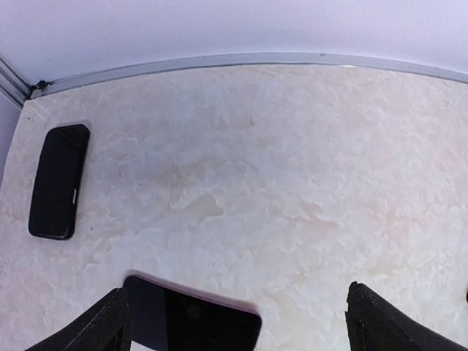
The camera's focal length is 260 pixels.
Question: Is the black phone near [53, 213] left or right of the robot hand?
[1] right
[2] left
Answer: 2

Question: Quick check: fingertips to the black phone near [53, 213], along the approach axis, how far?
[1] 6 cm
[2] 15 cm
[3] 9 cm
Answer: 2

